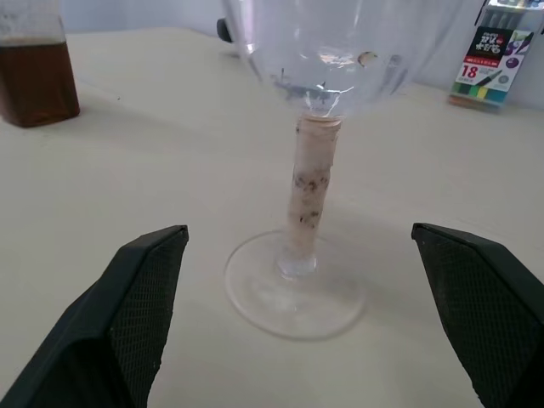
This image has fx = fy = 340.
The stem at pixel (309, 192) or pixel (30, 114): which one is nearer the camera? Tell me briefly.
The stem at pixel (309, 192), I think.
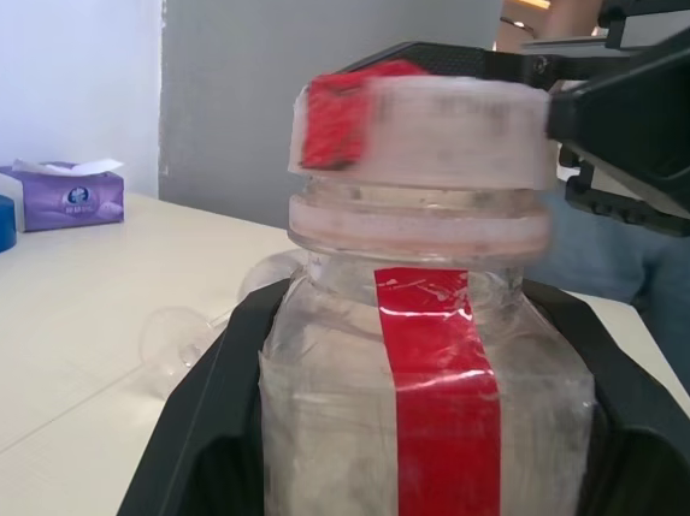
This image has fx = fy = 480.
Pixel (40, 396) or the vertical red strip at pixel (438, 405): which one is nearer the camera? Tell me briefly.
The vertical red strip at pixel (438, 405), I think.
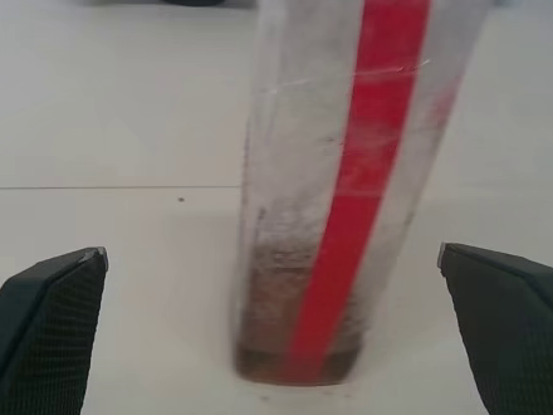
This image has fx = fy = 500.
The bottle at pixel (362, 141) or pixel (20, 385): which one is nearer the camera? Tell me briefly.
Pixel (20, 385), I think.
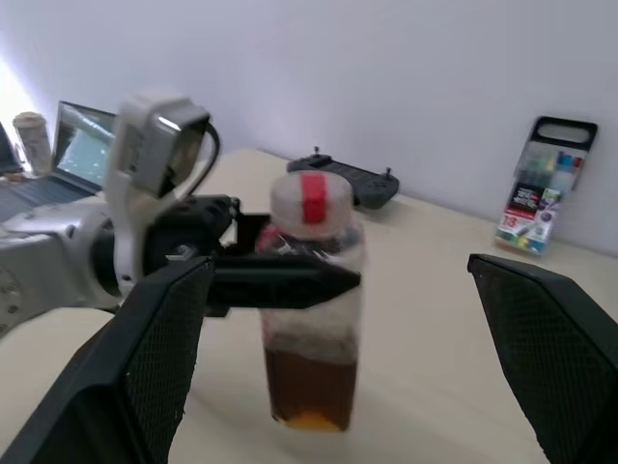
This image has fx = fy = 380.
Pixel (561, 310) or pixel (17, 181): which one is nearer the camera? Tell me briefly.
Pixel (561, 310), I think.
